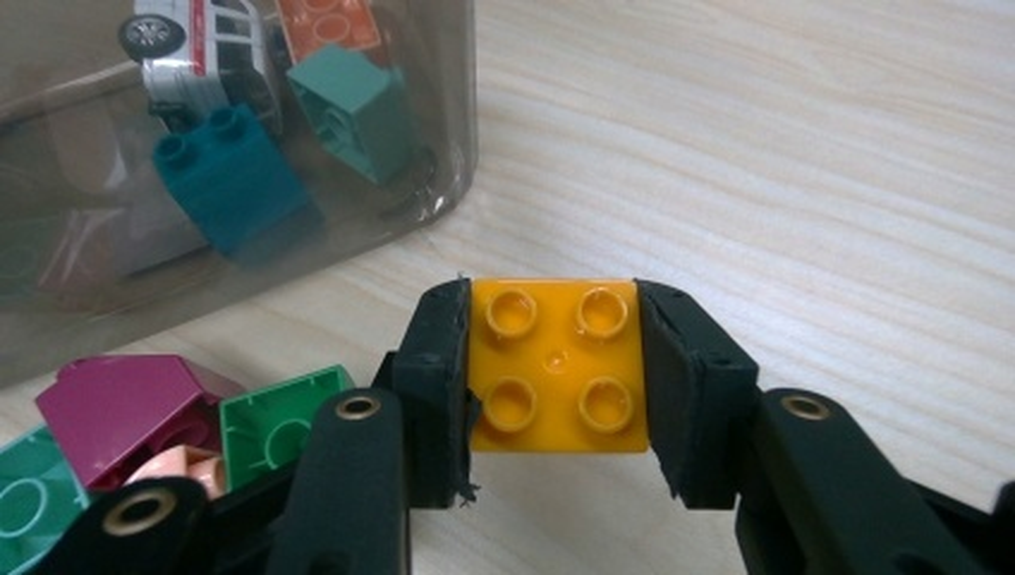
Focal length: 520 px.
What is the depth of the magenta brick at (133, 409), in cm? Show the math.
Real size ≈ 3.5 cm
Endpoints: (55, 439), (203, 384)
Size in the image = sqrt((203 - 55)^2 + (439 - 384)^2) = 158 px
Distance = focal length * real size / size in the image = 520 * 3.5 / 158 = 11.5 cm
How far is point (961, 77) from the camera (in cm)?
19.0
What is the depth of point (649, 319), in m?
0.09
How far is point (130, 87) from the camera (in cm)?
20.8
